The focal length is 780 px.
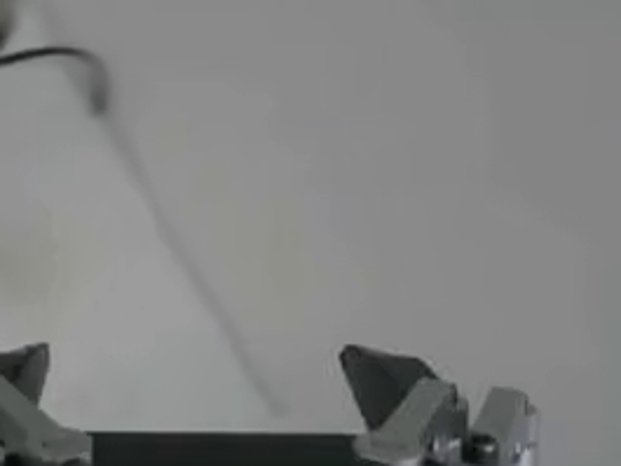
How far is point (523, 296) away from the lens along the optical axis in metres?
0.45

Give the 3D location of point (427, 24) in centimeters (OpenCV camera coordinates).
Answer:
(6.8, -12.6, 48.2)

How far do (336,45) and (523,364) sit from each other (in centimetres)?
22.7

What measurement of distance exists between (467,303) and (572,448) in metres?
0.09

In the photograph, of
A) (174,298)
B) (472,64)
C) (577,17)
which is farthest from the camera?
(174,298)

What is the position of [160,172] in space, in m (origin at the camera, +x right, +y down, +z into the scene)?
(-0.114, -0.046, 0.576)

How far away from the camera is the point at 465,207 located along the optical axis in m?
0.47

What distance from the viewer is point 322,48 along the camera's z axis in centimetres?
52.6

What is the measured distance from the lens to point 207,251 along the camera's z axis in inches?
22.33

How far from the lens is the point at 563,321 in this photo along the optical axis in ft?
1.44

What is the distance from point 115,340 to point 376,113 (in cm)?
21.8

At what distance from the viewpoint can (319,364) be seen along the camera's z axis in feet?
1.78

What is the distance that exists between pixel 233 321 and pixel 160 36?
22.1cm

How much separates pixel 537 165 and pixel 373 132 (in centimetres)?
10.7

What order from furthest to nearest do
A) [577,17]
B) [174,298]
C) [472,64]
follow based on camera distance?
[174,298]
[472,64]
[577,17]

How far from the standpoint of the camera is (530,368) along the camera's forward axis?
1.489ft

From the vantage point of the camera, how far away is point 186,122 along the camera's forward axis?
1.892 ft

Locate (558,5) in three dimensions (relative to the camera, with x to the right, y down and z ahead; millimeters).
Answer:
(127, -119, 428)

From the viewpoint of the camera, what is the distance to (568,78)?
428 mm

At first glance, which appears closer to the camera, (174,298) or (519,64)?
(519,64)

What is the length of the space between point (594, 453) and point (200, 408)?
0.710 ft

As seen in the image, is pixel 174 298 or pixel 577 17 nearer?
pixel 577 17
